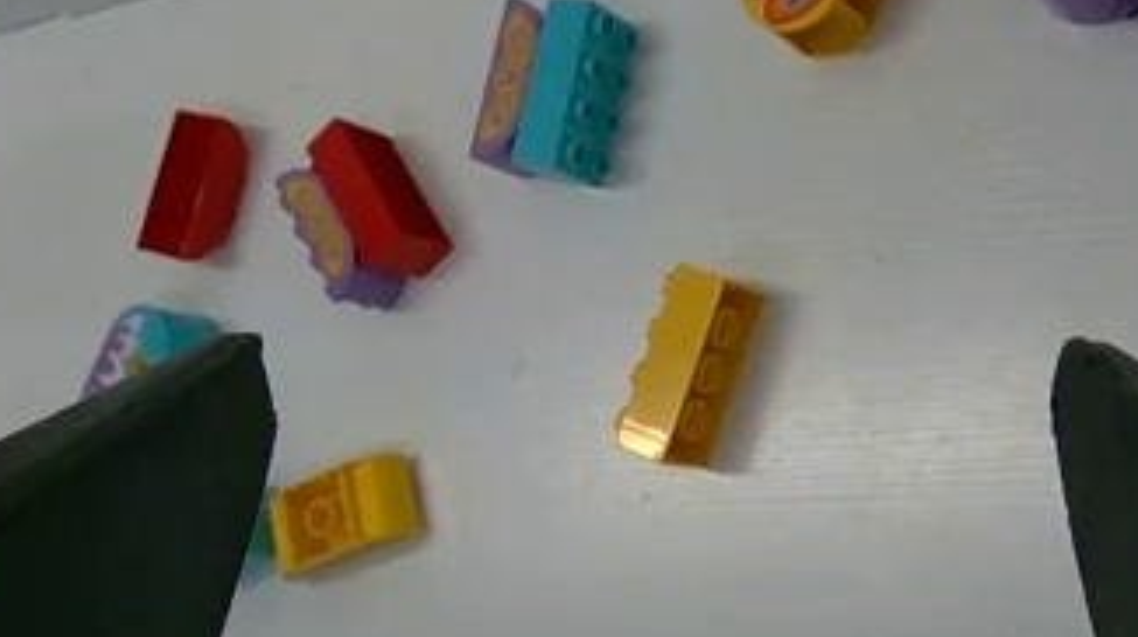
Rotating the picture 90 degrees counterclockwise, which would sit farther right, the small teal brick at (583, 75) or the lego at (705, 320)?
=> the lego
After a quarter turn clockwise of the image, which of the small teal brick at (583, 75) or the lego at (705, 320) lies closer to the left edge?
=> the lego
